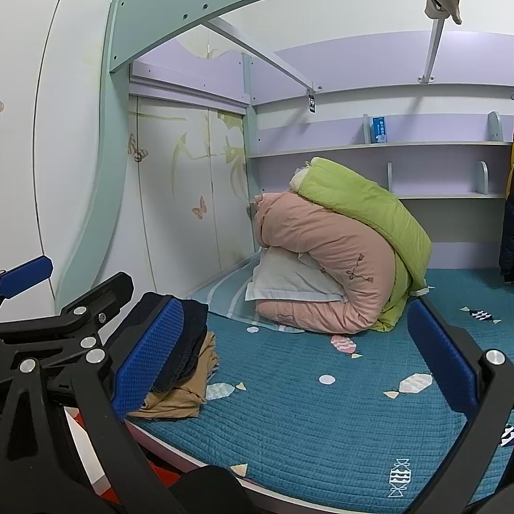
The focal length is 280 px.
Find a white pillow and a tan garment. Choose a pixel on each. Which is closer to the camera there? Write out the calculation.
White pillow: at (282, 276), depth ≈ 95.2 cm
Tan garment: at (184, 399), depth ≈ 51.2 cm
Depths: 51.2 < 95.2
Closer to the camera: tan garment
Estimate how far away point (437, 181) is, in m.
1.182
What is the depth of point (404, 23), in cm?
109.3
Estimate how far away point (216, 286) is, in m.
1.119
